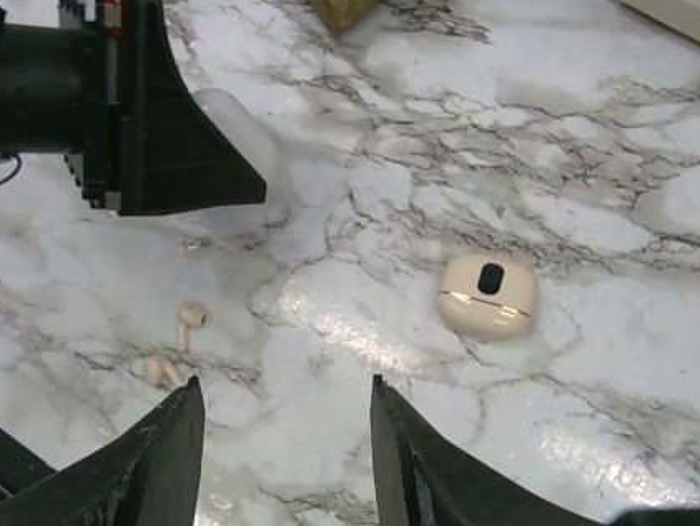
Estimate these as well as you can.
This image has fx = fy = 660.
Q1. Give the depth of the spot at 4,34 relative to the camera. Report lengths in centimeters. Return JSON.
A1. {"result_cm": 26.9}

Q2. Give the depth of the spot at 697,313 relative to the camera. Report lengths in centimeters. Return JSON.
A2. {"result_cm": 36.6}

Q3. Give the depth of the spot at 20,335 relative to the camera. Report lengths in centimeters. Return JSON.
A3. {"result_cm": 42.0}

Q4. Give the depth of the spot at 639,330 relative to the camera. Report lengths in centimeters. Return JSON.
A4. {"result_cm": 36.8}

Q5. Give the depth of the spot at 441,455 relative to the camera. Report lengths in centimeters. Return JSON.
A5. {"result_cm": 10.0}

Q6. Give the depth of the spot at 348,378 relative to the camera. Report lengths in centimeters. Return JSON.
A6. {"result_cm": 38.1}

